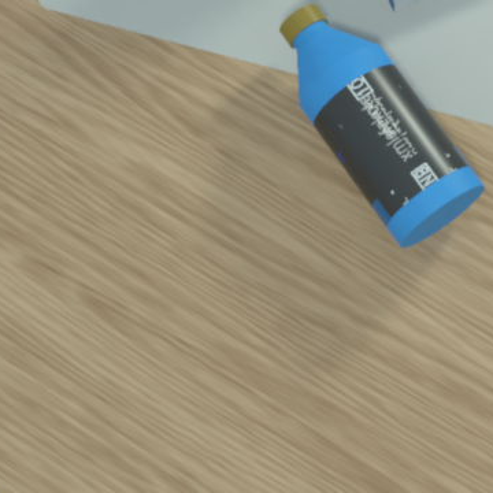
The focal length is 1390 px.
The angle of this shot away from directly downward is 14 degrees.
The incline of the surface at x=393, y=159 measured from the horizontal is 18 degrees.
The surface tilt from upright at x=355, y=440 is 90 degrees.
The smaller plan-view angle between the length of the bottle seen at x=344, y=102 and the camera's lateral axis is 56 degrees.
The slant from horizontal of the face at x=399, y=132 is 5 degrees.
